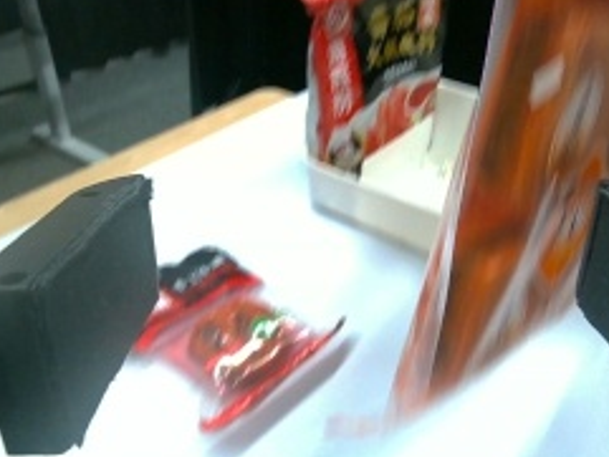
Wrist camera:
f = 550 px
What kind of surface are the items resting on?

They are on a white tabletop with a light wood-coloured edge.

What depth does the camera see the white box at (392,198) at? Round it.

Approximately 43 cm.

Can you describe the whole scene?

Dark gripper fingers show at the left and right edges, above a white table. A small red packet with a clear section lies on the table, and a tall orange package is close to the camera on the right. Behind them, a red and black bag with printed characters stands in a white open box.

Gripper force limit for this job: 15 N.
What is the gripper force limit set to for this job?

15 N

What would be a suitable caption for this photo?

A gripper's view of colourful packaged goods and a white open box on a table.

